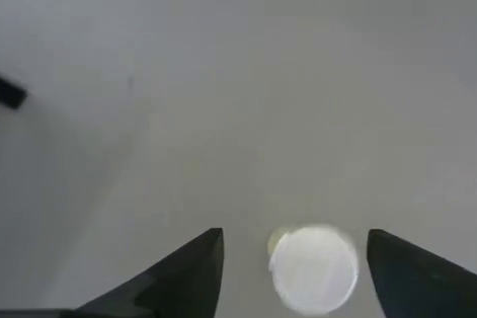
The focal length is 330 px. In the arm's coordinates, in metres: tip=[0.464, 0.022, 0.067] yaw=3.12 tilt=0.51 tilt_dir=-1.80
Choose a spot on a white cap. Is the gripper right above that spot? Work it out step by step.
White cap: pixel (313, 268)
Where the gripper would land: (297, 243)
Offset right in the image ≈ 0.003 m
Offset up in the image ≈ -0.008 m
Image right, in the arm's axes = (cos(yaw), sin(yaw)) = (cos(3.12), sin(3.12)) = (-1.000, 0.022)
Image up, in the arm's axes = (-sin(yaw), cos(yaw)) = (-0.022, -1.000)
Move = offset right × image right + offset up × image up = 0.003 × (-1.000, 0.022) + (-0.008) × (-0.022, -1.000) = (-0.003, 0.008) m
Goal = tip + move = (0.464, 0.022) + (-0.003, 0.008) = (0.461, 0.030) m
Length of the move = √((-0.003)² + 0.008²) = 0.009 m
Lined up (within 0.02 m)? 0.009 < 0.02, so yes
